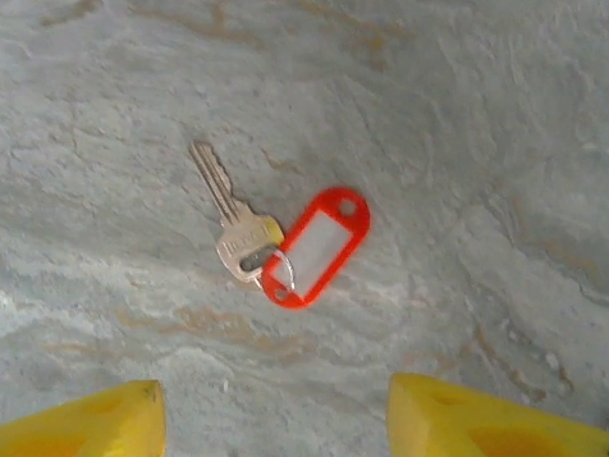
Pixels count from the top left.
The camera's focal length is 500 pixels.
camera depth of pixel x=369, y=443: 197 millimeters.
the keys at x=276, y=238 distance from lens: 178 millimeters.
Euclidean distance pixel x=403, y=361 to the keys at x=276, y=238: 64 millimeters.
